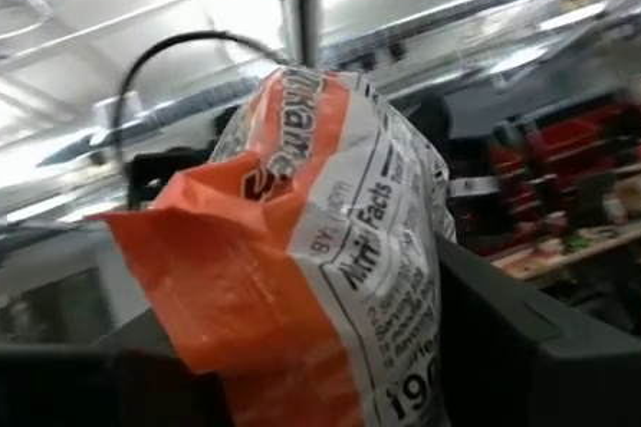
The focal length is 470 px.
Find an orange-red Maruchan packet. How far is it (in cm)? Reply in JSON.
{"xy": [278, 248], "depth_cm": 6.4}
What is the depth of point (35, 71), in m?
3.352
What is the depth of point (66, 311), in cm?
463.7
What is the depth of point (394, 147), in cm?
8.5
